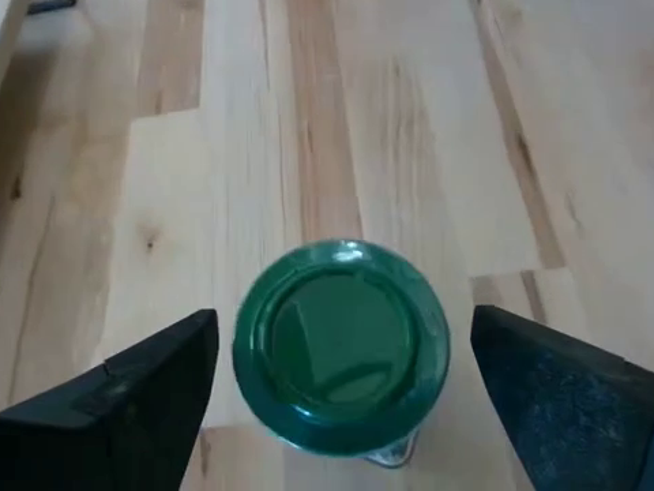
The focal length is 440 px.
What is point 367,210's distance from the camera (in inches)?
8.77

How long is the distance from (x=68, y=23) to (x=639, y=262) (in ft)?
1.268

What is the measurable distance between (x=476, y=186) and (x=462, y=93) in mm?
59

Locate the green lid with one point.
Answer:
(338, 340)

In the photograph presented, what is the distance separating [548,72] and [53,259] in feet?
0.945

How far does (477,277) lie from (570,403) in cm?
13.2

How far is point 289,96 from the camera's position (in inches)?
10.23

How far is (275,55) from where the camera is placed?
0.275 meters

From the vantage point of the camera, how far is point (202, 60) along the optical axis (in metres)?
0.281

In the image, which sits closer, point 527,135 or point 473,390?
point 473,390

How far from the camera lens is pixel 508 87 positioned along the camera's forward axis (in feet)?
0.803

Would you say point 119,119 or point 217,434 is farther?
point 119,119

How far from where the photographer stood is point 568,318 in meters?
0.191

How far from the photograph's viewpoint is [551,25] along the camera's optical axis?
26.0 centimetres

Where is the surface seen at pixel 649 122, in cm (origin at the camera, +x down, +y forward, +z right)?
(-6.1, 22.7, 15.9)

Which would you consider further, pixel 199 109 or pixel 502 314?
pixel 199 109

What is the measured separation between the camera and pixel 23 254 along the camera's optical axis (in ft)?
0.768

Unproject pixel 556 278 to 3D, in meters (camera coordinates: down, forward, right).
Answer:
(0.015, 0.199, 0.100)
